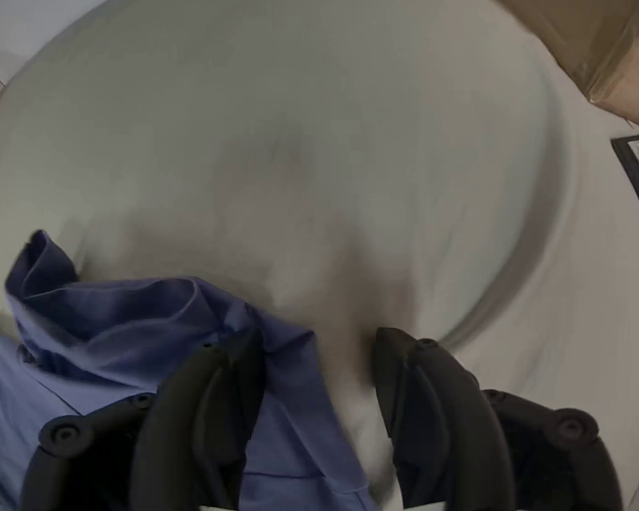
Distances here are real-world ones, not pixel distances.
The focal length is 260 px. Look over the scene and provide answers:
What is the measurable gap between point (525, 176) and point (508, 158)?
0.048 feet

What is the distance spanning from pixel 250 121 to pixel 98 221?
0.363 ft

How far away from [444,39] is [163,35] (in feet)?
0.848

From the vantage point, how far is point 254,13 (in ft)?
0.524

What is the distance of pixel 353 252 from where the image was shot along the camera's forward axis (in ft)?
0.365

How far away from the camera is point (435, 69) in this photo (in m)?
0.134

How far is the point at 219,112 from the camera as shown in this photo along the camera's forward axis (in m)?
0.132

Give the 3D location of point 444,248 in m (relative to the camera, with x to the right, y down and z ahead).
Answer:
(0.054, -0.002, 0.106)

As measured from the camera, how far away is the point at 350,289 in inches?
4.36

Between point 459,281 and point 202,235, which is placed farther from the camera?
point 202,235

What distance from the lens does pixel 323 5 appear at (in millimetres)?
158

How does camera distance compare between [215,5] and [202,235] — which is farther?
[215,5]

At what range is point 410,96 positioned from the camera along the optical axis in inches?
5.03

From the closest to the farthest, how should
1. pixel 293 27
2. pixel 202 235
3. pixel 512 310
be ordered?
pixel 512 310 → pixel 202 235 → pixel 293 27

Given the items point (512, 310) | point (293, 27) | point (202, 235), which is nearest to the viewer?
point (512, 310)

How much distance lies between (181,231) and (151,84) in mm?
134

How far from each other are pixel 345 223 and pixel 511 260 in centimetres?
8.2

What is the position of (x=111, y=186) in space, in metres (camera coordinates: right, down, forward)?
(-0.129, -0.038, 0.126)

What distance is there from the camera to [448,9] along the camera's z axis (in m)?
0.154

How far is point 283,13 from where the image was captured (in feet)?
0.517

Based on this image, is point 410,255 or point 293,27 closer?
point 410,255

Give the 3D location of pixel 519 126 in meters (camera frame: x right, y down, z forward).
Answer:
(0.127, -0.077, 0.120)

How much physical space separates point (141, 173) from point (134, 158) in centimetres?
1.7
